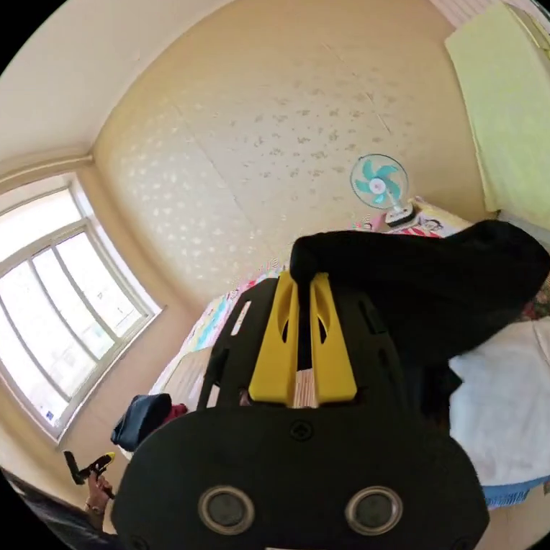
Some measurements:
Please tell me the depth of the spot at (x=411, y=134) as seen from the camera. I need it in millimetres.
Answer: 1051 mm
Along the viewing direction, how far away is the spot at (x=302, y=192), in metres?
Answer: 1.520 m
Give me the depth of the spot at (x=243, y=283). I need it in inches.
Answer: 78.8 in
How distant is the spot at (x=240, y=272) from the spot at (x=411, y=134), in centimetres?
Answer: 189.7 cm
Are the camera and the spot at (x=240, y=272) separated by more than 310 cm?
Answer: no
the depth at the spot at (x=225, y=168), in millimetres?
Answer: 1565 mm
